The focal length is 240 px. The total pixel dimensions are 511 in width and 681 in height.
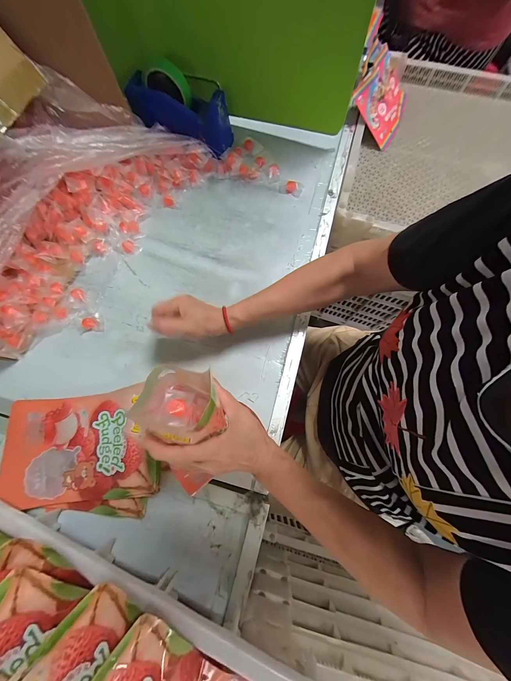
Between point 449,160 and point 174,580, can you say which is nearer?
point 174,580

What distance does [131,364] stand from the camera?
437mm

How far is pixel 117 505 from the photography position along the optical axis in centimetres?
36.4

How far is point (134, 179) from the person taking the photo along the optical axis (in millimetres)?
501

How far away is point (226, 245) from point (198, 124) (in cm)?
26.8

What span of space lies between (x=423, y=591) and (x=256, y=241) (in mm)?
542

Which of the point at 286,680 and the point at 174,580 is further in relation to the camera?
the point at 174,580

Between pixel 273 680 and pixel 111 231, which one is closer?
pixel 273 680

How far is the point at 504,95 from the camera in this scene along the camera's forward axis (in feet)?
2.162

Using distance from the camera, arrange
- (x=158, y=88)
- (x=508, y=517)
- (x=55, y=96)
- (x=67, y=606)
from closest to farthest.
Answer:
(x=508, y=517)
(x=67, y=606)
(x=55, y=96)
(x=158, y=88)

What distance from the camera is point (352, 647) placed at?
346mm

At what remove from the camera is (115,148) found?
42.1cm

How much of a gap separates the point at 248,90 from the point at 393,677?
1.097m

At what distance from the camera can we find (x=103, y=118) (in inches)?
17.87

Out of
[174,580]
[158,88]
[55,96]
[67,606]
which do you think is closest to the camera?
[67,606]

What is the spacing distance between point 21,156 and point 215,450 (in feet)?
1.741

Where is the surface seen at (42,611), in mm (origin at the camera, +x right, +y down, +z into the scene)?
(-213, 271, 238)

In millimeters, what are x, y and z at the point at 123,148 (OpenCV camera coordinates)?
(-237, -345, 428)

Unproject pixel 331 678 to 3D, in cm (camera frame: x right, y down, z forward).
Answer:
(9.5, 42.1, 29.6)

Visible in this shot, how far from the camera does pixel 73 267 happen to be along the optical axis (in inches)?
18.73

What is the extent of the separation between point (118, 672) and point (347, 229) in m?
0.723

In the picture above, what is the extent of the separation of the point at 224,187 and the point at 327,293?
390mm

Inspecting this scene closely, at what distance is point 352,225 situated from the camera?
520 millimetres
